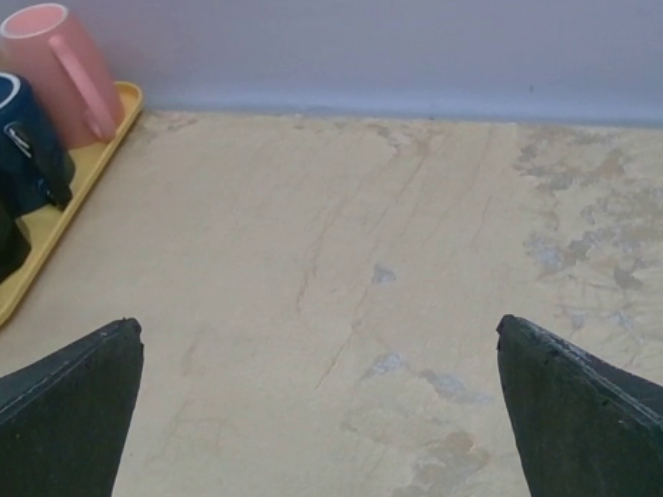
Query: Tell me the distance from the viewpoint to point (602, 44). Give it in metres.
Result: approximately 0.496 metres
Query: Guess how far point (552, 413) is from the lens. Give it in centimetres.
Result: approximately 11.5 centimetres
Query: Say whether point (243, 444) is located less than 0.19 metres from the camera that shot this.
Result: no
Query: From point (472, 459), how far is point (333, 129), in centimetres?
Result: approximately 30.9 centimetres
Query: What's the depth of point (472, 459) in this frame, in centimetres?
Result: approximately 32.4 centimetres
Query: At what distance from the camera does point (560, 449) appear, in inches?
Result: approximately 4.4 inches
